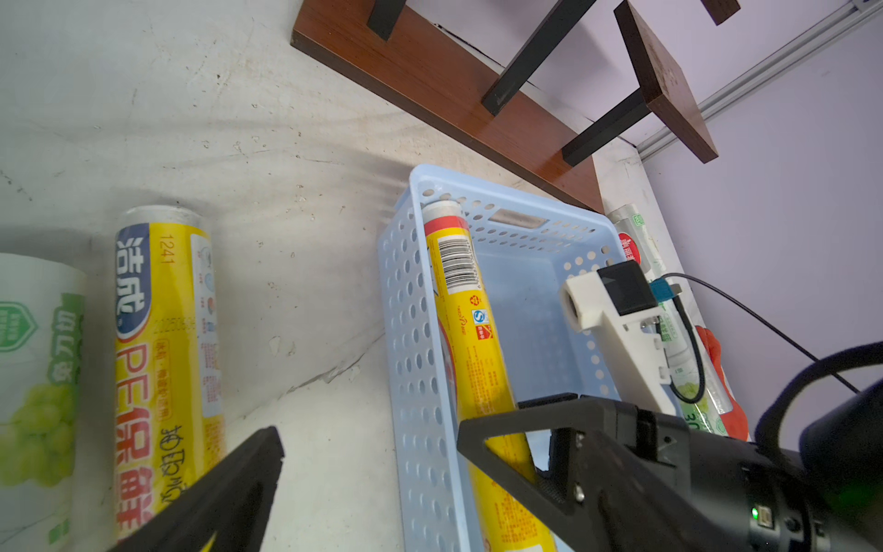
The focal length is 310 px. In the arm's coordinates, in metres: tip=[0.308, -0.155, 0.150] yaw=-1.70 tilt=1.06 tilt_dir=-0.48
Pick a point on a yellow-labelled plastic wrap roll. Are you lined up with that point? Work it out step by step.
Yellow-labelled plastic wrap roll: at (513, 530)
Where the gripper would land if it went straight down: (323, 450)
Offset right in the picture ~ 0.078 m
Offset up in the picture ~ -0.033 m
Picture right, in the arm's axes = (cos(yaw), sin(yaw)) = (cos(-1.70), sin(-1.70)) = (-0.129, -0.992)
Picture up, in the arm's axes = (-sin(yaw), cos(yaw)) = (0.992, -0.129)
Move = offset right * picture right + offset up * picture up = 0.078 * (-0.129, -0.992) + (-0.033) * (0.992, -0.129) = (-0.043, -0.073) m
Goal = tip + move = (0.308, -0.155) + (-0.043, -0.073) = (0.265, -0.228) m
Distance to move = sqrt((-0.043)**2 + (-0.073)**2) = 0.085 m
Lined up (within 0.02 m)? 0.085 >= 0.02, so no
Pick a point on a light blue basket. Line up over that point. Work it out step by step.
Light blue basket: at (529, 259)
Where the gripper would land if it went straight down: (323, 450)
Offset right in the picture ~ 0.202 m
Offset up in the picture ~ 0.185 m
Picture right, in the arm's axes = (cos(yaw), sin(yaw)) = (cos(-1.70), sin(-1.70)) = (-0.129, -0.992)
Picture up, in the arm's axes = (-sin(yaw), cos(yaw)) = (0.992, -0.129)
Move = offset right * picture right + offset up * picture up = 0.202 * (-0.129, -0.992) + 0.185 * (0.992, -0.129) = (0.157, -0.224) m
Goal = tip + move = (0.308, -0.155) + (0.157, -0.224) = (0.465, -0.379) m
Distance to move = sqrt(0.157**2 + (-0.224)**2) = 0.274 m
Already lined up (within 0.02 m)? 0.274 >= 0.02, so no
